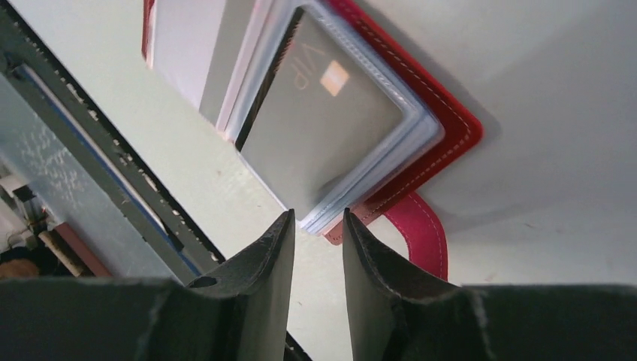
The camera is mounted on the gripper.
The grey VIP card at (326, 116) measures 50 millimeters across.
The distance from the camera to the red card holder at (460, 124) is 107 millimeters.
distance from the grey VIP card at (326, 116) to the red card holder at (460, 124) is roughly 49 millimeters
